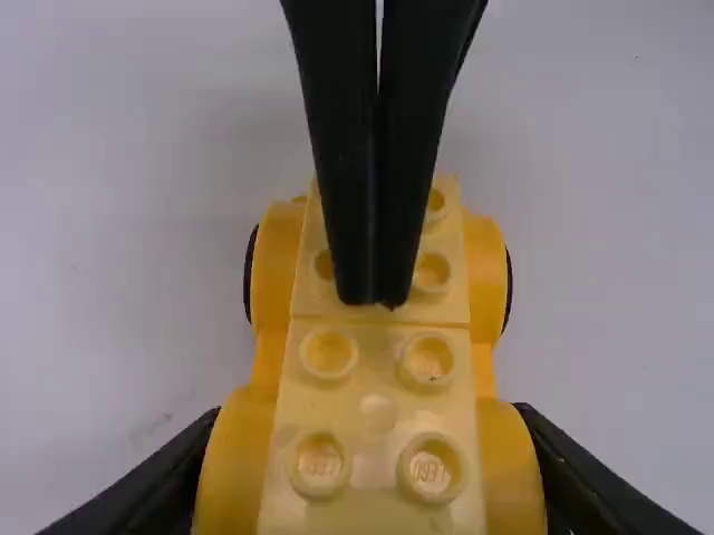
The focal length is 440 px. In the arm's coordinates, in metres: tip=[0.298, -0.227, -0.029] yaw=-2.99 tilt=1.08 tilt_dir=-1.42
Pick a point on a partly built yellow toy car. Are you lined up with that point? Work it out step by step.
Partly built yellow toy car: at (374, 390)
Where the gripper would land if it went straight down: (368, 429)
Error right in the image ≈ 0.002 m
Error up in the image ≈ -0.003 m
Image right, in the arm's axes = (cos(yaw), sin(yaw)) = (cos(-2.99), sin(-2.99)) = (-0.989, -0.151)
Image up, in the arm's axes = (-sin(yaw), cos(yaw)) = (0.151, -0.989)
Move = error right * image right + error up * image up = 0.002 * (-0.989, -0.151) + (-0.003) * (0.151, -0.989) = (-0.002, 0.003) m
Goal = tip + move = (0.298, -0.227) + (-0.002, 0.003) = (0.296, -0.224) m
Distance to move = sqrt((-0.002)^2 + 0.003^2) = 0.004 m
Lined up (within 0.02 m)? 0.004 < 0.02, so yes
